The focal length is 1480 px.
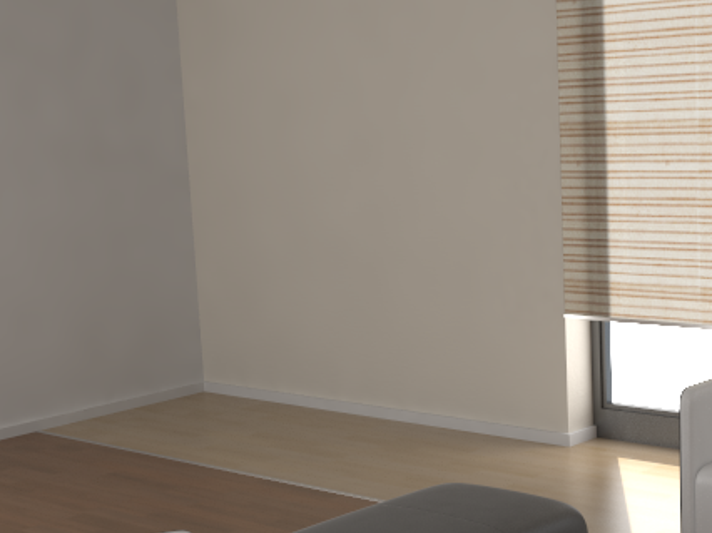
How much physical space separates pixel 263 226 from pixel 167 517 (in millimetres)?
2562

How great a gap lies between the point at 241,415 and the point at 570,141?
99.9 inches

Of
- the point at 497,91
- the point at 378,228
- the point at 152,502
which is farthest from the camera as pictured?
the point at 378,228

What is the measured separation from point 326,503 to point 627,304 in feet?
5.52

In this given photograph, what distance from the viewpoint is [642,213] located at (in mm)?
6709

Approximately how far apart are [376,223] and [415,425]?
3.57 ft

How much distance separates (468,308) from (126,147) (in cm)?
232

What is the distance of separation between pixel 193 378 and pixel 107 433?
1067 mm

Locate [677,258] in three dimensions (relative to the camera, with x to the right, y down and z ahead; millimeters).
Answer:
(1432, -35, 6609)

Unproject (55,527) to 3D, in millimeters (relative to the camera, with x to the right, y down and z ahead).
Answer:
(-1271, 1104, 6225)

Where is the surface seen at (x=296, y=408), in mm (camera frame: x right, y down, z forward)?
(-336, 805, 8361)

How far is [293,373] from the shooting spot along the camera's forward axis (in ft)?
27.7

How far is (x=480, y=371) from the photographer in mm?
7497

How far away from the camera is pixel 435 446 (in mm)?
7283

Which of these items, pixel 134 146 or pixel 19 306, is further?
pixel 134 146

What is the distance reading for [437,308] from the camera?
7649 millimetres

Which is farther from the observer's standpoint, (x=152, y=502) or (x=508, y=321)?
(x=508, y=321)

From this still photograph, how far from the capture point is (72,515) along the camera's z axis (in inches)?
252

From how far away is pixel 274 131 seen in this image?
8.31 m

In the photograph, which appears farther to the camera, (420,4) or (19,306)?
(19,306)

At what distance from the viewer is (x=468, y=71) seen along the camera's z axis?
732 centimetres

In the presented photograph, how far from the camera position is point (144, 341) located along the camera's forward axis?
8674mm

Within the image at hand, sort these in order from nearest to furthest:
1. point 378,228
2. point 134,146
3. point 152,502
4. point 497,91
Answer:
point 152,502
point 497,91
point 378,228
point 134,146
